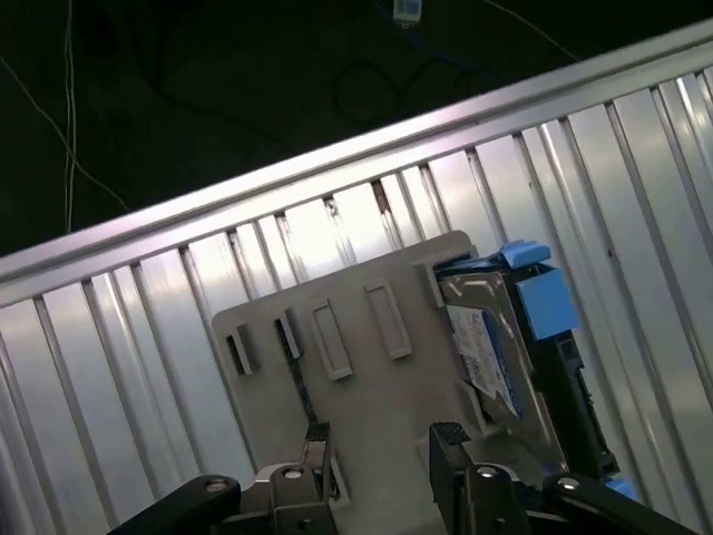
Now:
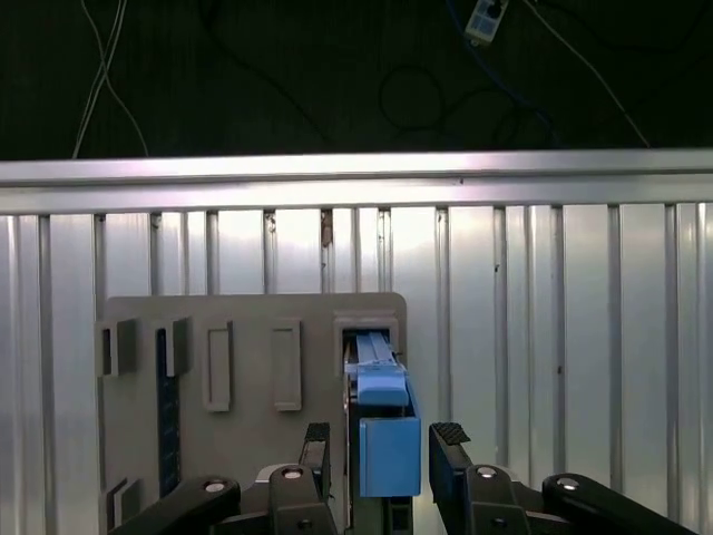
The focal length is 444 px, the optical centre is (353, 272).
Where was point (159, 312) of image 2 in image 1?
[264, 311]
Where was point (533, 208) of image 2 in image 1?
[544, 126]
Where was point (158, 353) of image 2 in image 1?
[281, 341]
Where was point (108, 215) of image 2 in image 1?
[190, 245]
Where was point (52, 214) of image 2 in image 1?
[142, 259]
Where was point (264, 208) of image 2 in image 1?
[323, 197]
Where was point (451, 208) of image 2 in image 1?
[478, 147]
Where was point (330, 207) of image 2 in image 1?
[378, 178]
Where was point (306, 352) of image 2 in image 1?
[400, 303]
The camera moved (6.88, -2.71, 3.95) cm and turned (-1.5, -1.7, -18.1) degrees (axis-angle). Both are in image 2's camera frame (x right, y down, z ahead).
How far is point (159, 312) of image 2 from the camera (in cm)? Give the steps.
In image 1: (264, 311)
Lens distortion: small
Corrected for the turn = (264, 311) rotated by (1.5, 1.7, 18.1) degrees = (272, 272)
Disparity in x = 272 - 159 = 113 px
Pixels from centre = 272 - 353 = -81 px
Depth = (focal length × move right - pixels from centre × move ahead) / disparity = (444 × 6.88 - (-81) × 3.95) / 113 = (3054.72 - (-319.95)) / 113 = 3374.67 / 113 = 29.9 cm
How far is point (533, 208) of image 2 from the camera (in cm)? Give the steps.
In image 1: (544, 126)
Lens distortion: small
Corrected for the turn = (544, 126) rotated by (1.5, 1.7, 18.1) degrees = (600, 181)
Disparity in x = 600 - 533 = 67 px
Pixels from centre = 600 - 353 = 247 px
Depth = (focal length × move right - pixels from centre × move ahead) / disparity = (444 × 6.88 - 247 × 3.95) / 67 = (3054.72 - 975.65) / 67 = 2079.07 / 67 = 31.0 cm
